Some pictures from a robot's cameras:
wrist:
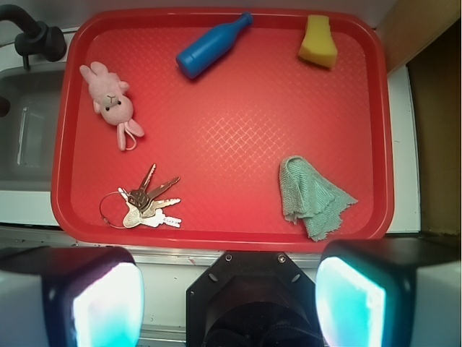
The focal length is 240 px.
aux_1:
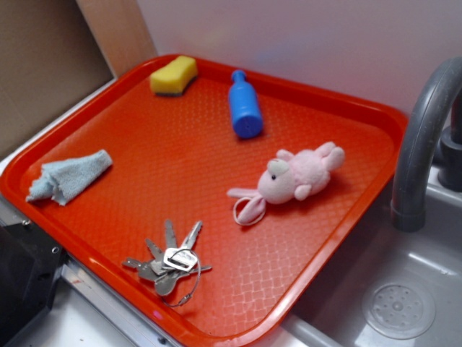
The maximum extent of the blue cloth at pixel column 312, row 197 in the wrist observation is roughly 3.7 inches.
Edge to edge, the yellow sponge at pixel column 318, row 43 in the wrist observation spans 1.5 inches.
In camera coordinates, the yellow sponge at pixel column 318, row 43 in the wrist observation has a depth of 11.5 inches.
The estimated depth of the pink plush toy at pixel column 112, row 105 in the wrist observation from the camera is 11.0 inches.
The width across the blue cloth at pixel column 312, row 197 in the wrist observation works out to 2.5 inches.
